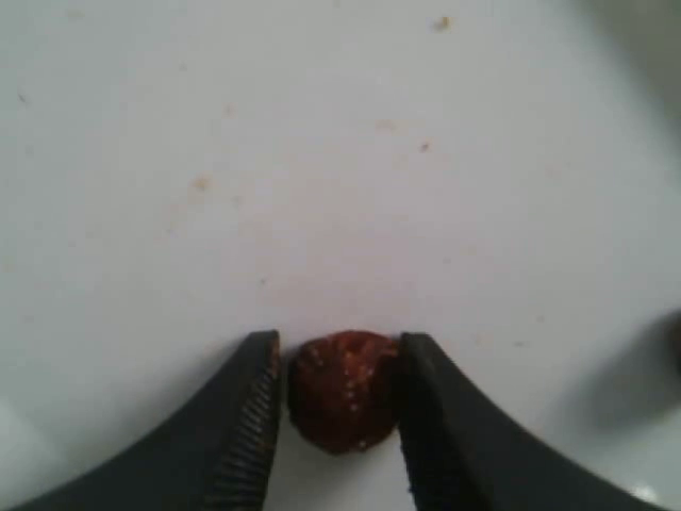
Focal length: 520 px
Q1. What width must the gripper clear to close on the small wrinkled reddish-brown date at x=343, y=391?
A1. That'd be about 2.4 centimeters.

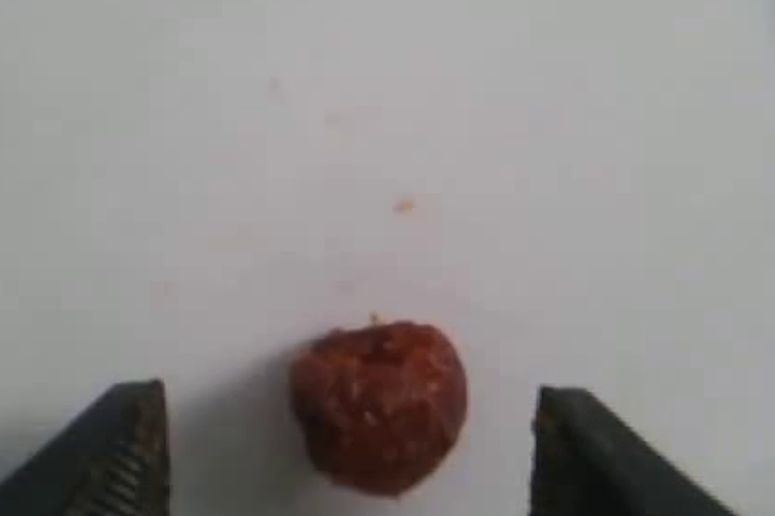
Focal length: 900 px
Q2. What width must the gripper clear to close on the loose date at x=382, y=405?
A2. That'd be about 2.5 centimeters.

